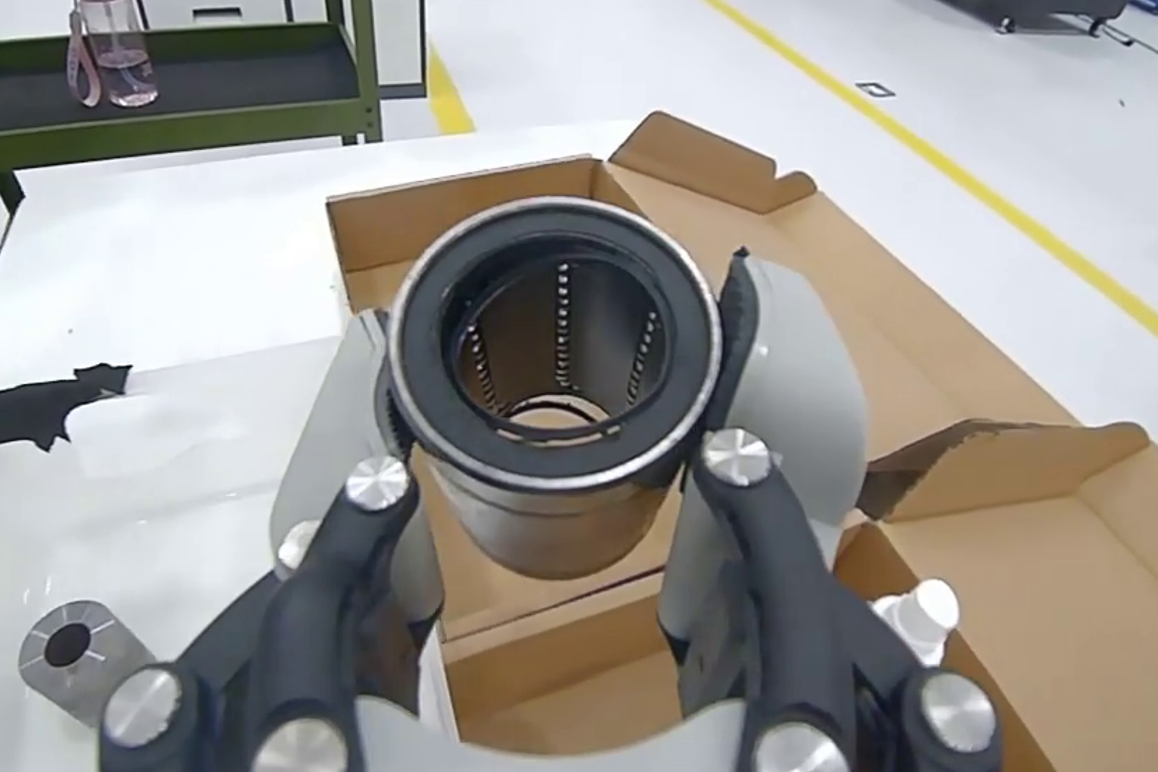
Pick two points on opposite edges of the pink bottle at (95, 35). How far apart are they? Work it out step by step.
True span ~ 10.7 cm
Edges: (70, 42), (142, 25)
Span in pixels = sqrt((142 - 70)**2 + (42 - 25)**2) = 74 px
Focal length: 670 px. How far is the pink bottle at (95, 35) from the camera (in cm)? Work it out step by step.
Depth = focal length * true span / span in pixels = 670 * 10.7 / 74 = 96.9 cm
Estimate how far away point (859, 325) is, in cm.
52.3
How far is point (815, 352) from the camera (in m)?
0.102
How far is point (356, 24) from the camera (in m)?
0.937
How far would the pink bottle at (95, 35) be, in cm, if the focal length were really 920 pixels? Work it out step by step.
Depth = focal length * true span / span in pixels = 920 * 10.7 / 74 = 133.0 cm
